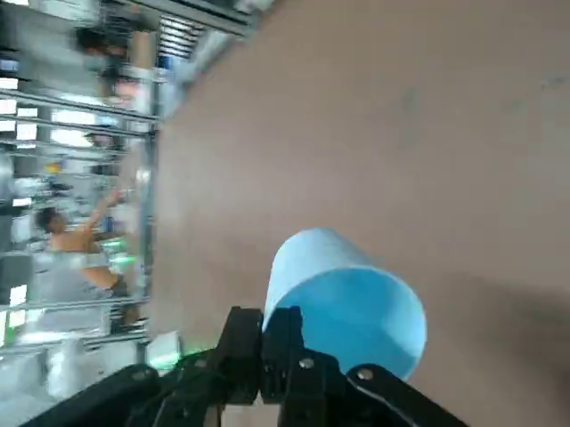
(1) Report the depth value at pixel (418,26).
Options: 576 mm | 875 mm | 1327 mm | 380 mm
Solution: 380 mm
(2) From where this photo was taken, how far away is pixel (535,158)?
Options: 274 mm | 165 mm | 100 mm
Solution: 274 mm
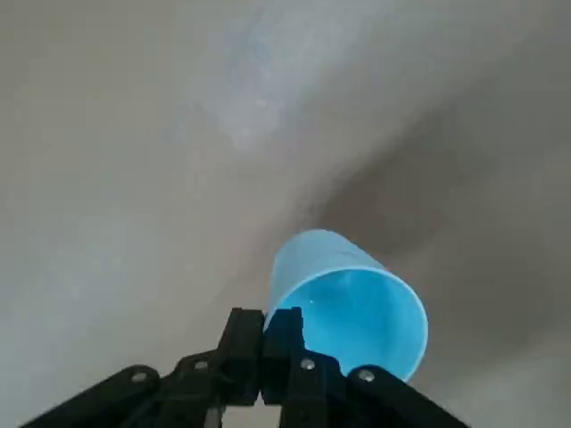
(3) Report the depth value at pixel (153,21).
Options: 257 mm | 398 mm
Solution: 257 mm
(4) From where this photo was taken, how far away is pixel (369,147)?
Options: 585 mm | 1265 mm | 271 mm | 125 mm
Solution: 271 mm
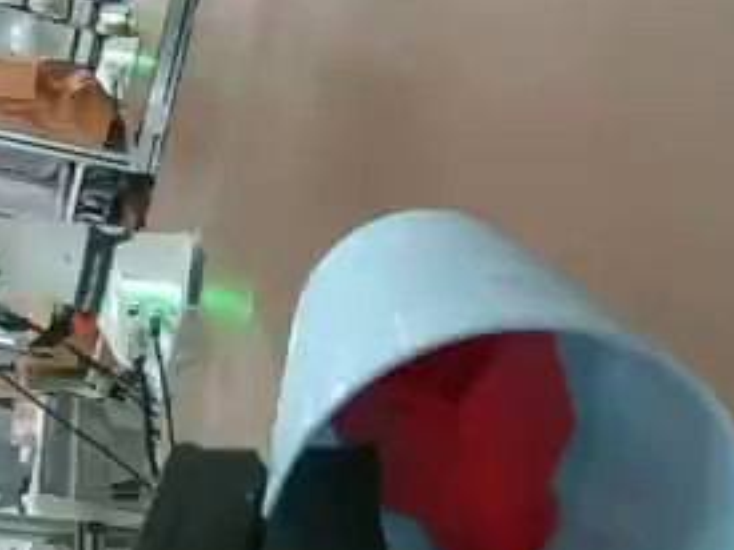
(5) Report the depth value at pixel (150,30).
Options: 5525 mm | 1638 mm | 892 mm | 3008 mm
Solution: 3008 mm
(6) From where this photo was taken, how far away is pixel (262,129)?
Options: 582 mm | 1163 mm | 291 mm
Solution: 1163 mm
